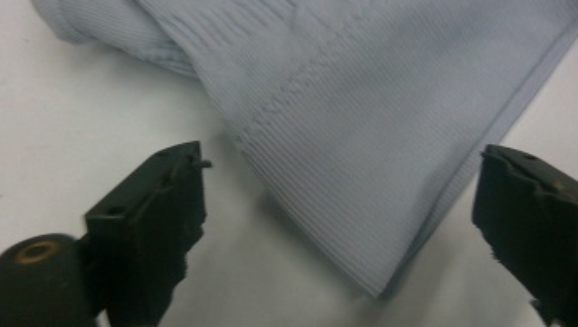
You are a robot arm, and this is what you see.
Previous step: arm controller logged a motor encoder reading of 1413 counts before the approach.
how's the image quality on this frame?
It's a bit soft and grainy, with dull, muted lighting.
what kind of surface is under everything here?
a plain, whitish flat surface
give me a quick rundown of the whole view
A piece of light grey-blue ribbed fabric lies on a pale flat surface, with one corner pointing toward the camera. Dark gripper fingers come in from the left and right edges, on either side of that corner.
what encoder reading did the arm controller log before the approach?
It logged 1413 counts.
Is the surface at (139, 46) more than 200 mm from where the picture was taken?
No.
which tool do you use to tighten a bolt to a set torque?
a torque wrench
